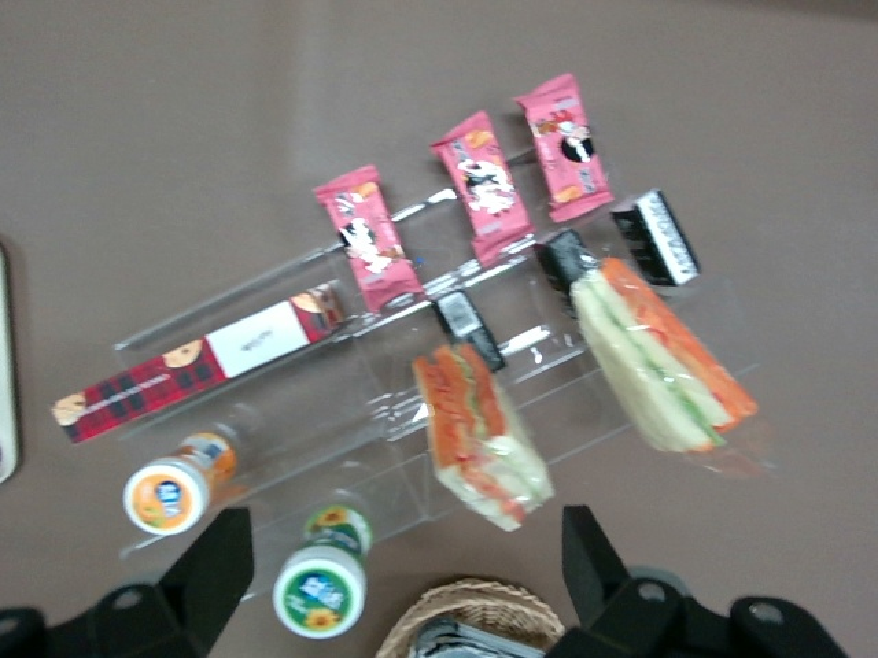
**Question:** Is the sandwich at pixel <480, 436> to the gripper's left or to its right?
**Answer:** right

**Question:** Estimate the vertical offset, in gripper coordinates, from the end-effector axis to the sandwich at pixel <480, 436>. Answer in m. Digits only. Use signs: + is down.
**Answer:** 0.028

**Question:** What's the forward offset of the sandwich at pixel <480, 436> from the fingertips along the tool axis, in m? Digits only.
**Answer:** 0.150

